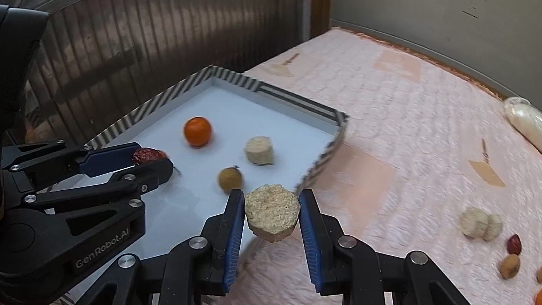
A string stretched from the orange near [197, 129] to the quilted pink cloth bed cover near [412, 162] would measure 25.2 cm.
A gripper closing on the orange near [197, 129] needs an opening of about 3.2 cm.
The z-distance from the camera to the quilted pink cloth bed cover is 24.5 cm.
